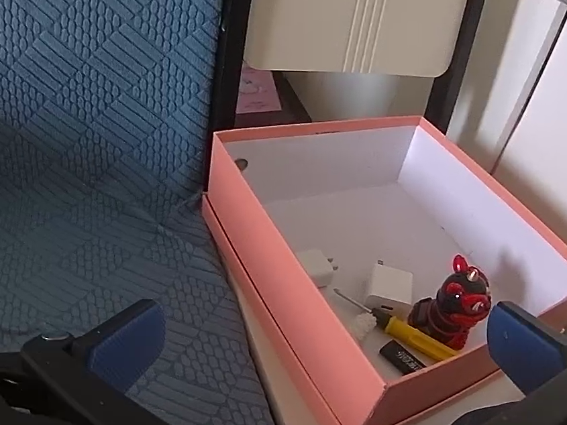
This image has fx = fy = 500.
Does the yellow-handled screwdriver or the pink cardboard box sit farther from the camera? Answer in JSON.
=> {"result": "pink cardboard box"}
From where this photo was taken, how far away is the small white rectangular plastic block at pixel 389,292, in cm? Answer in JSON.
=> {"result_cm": 53.5}
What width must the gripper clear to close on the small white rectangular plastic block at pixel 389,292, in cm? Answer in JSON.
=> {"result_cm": 5.0}
